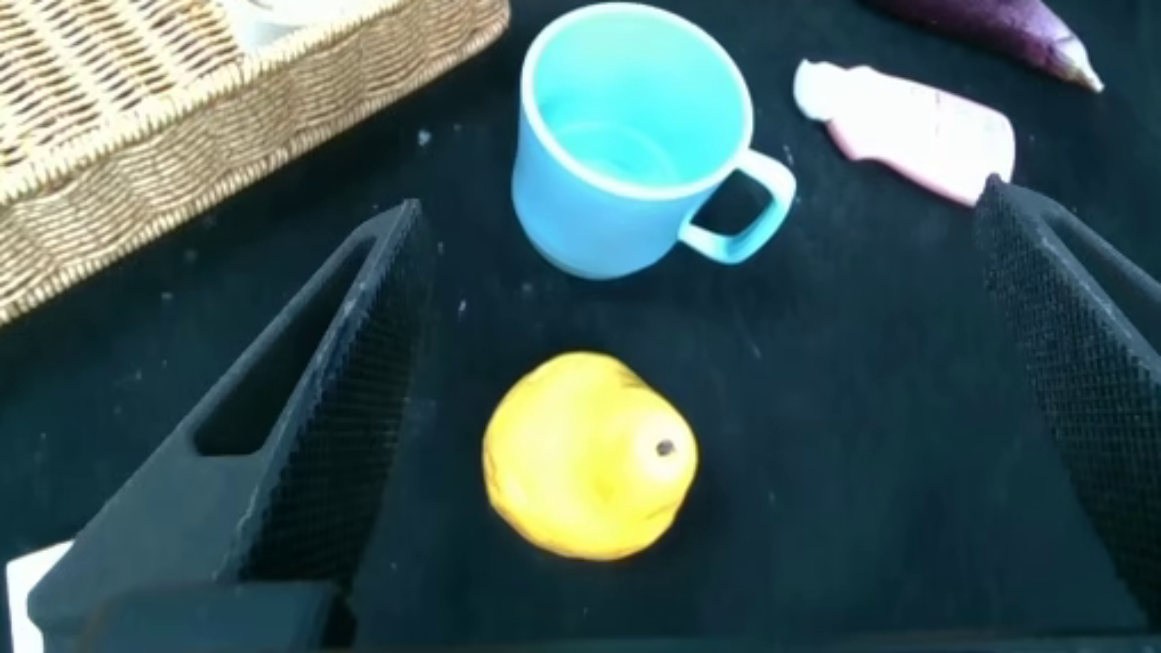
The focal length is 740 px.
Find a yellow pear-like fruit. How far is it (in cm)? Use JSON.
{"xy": [589, 437], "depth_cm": 22.7}
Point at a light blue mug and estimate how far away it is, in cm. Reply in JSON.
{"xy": [635, 92], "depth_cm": 30.1}
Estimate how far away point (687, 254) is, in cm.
33.7
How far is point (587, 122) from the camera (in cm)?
31.7
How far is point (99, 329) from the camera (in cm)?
26.3
